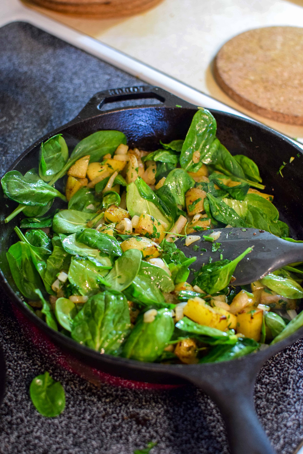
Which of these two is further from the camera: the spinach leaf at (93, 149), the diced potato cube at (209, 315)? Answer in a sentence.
Between the spinach leaf at (93, 149) and the diced potato cube at (209, 315), the one lying at greater depth is the spinach leaf.
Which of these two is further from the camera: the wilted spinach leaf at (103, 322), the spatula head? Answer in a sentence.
Between the wilted spinach leaf at (103, 322) and the spatula head, the one lying at greater depth is the spatula head.
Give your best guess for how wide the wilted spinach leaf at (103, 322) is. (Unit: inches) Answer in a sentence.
For the wilted spinach leaf at (103, 322), the width is 1.9 in.
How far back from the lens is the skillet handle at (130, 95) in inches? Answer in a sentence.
The distance from the camera to the skillet handle at (130, 95) is 20.9 in.
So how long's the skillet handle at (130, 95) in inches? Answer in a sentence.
Along its longest axis, the skillet handle at (130, 95) measures 4.8 in.
